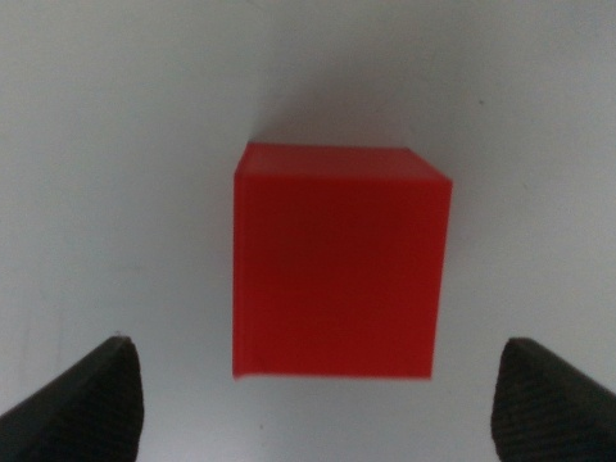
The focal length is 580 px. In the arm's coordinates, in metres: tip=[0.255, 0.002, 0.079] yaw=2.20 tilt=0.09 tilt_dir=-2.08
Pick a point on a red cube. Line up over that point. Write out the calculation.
Red cube: pixel (339, 262)
Where the gripper would land: (317, 331)
Gap right in the picture ≈ 0.005 m
Gap up in the picture ≈ 0.017 m
Picture right, in the arm's axes = (cos(yaw), sin(yaw)) = (cos(2.20), sin(2.20)) = (-0.589, 0.808)
Picture up, in the arm's axes = (-sin(yaw), cos(yaw)) = (-0.808, -0.589)
Move = gap right × picture right + gap up × picture up = 0.005 × (-0.589, 0.808) + 0.017 × (-0.808, -0.589) = (-0.017, -0.006) m
Target = tip + move = (0.255, 0.002) + (-0.017, -0.006) = (0.238, -0.004) m
Length of the move = √((-0.017)² + (-0.006)²) = 0.018 m
Lined up before the move (within 0.02 m)? 0.018 < 0.02, so yes
